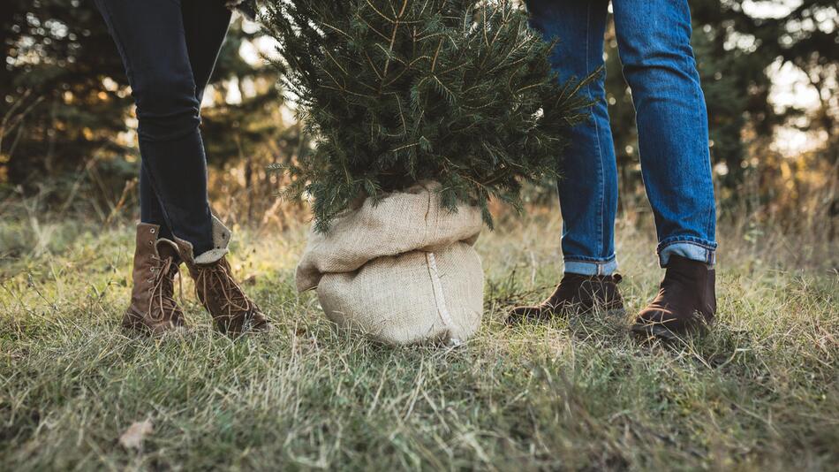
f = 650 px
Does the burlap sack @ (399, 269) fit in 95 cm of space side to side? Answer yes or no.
Yes
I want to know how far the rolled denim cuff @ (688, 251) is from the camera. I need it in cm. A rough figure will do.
149 cm
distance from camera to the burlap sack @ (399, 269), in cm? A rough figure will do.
155 cm
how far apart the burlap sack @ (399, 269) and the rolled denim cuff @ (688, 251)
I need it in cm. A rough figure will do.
66 cm
